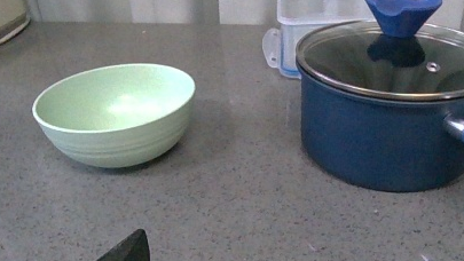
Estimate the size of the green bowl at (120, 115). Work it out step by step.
Actual size ≈ 12.3 cm
Edge pixels: (33, 116), (189, 116)
Size in pixels = 189 − 33 = 156 px
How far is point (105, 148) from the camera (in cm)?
35.4
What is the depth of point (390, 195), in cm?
35.6
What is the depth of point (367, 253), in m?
0.302
